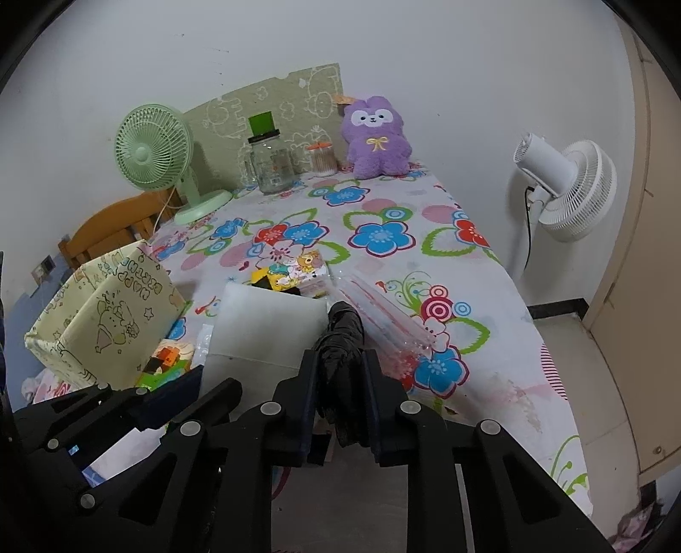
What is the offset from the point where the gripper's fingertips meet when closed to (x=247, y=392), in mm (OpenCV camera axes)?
(-52, 20, 4)

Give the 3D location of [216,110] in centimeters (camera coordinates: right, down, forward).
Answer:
(-33.1, -49.1, 52.8)

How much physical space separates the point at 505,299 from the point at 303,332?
0.176 meters

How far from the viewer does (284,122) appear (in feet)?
1.840

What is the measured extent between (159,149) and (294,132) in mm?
339

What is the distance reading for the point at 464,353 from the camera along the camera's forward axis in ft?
0.563

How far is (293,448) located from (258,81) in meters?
0.736

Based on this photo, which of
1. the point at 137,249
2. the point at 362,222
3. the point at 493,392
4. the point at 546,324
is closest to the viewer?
the point at 493,392

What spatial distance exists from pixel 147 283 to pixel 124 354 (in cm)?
7.9

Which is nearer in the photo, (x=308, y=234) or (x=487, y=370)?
(x=487, y=370)

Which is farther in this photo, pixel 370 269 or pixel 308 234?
pixel 308 234

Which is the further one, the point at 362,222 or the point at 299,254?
the point at 362,222

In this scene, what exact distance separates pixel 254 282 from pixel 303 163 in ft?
1.669

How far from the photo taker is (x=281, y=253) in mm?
325

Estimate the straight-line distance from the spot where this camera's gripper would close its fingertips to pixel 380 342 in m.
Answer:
0.072

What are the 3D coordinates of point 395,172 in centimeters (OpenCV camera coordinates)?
(11.6, -24.3, 48.9)

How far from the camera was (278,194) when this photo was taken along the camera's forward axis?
53.8cm

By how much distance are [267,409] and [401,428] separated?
4.4 centimetres

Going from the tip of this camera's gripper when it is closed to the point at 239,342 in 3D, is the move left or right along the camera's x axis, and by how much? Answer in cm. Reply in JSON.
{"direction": "left", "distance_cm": 6.0}

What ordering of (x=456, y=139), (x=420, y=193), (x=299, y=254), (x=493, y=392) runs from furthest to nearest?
(x=456, y=139) > (x=420, y=193) > (x=299, y=254) > (x=493, y=392)

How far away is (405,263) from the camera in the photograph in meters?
0.265

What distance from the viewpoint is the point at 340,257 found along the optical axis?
0.963 feet

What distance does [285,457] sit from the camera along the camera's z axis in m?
0.065

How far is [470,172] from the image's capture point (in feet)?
1.976

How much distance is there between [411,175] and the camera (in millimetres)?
489

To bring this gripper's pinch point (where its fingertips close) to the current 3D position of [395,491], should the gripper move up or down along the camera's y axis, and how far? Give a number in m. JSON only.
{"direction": "down", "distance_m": 0.074}

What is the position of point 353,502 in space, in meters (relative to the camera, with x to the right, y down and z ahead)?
(0.008, 0.117, 0.111)
